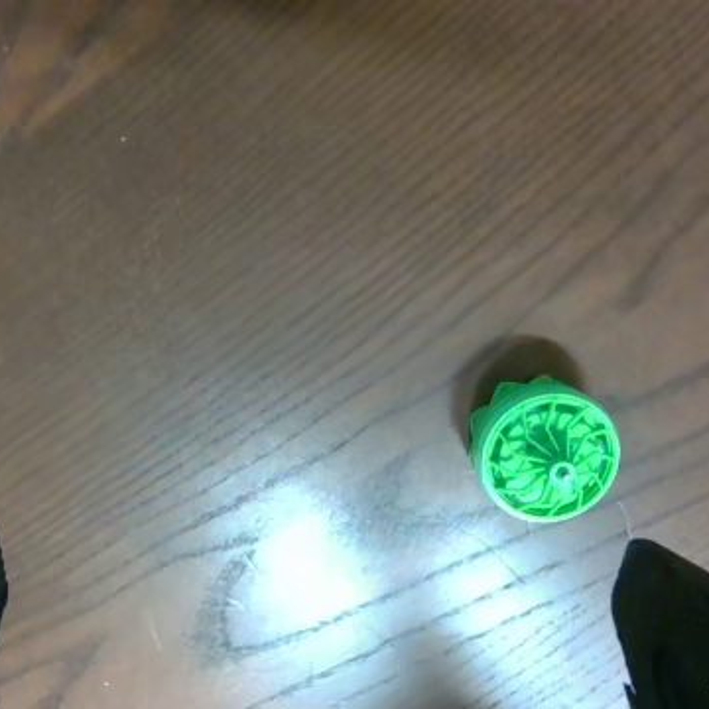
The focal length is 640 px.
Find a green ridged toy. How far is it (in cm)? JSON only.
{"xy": [544, 432], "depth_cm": 22.8}
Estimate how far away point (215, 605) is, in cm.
27.5
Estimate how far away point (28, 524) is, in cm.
26.8
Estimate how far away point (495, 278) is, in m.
0.239
